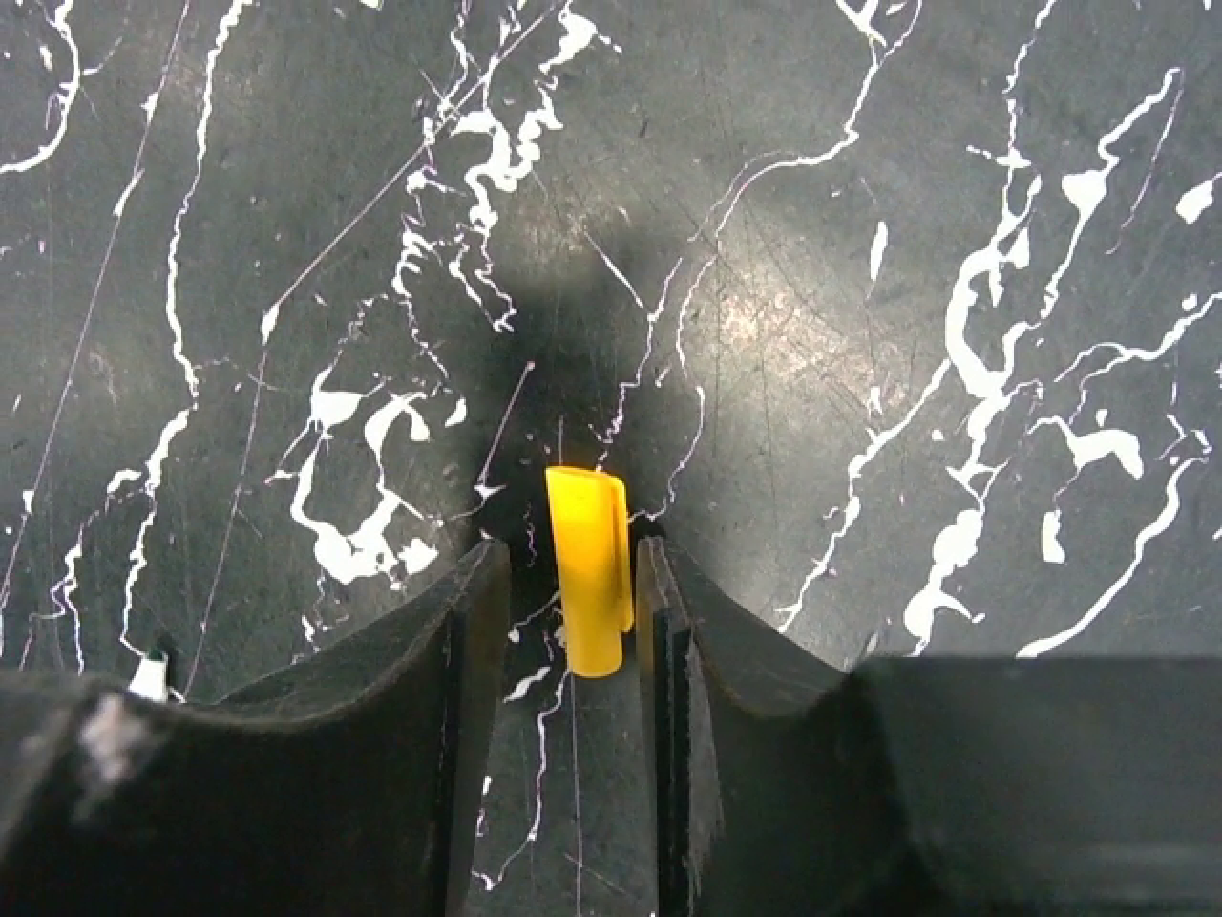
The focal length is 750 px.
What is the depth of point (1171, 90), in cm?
13.4
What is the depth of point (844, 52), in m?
0.132
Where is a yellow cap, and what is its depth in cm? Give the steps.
Location: (587, 501)
Endpoints: (584, 470), (598, 676)
Apparent span = √((598 − 584)² + (676 − 470)²) = 206 px
Real span ≈ 4.3 cm
Depth = focal length × real span ÷ apparent span = 750 × 4.3 ÷ 206 = 15.7 cm
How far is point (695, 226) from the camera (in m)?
0.139
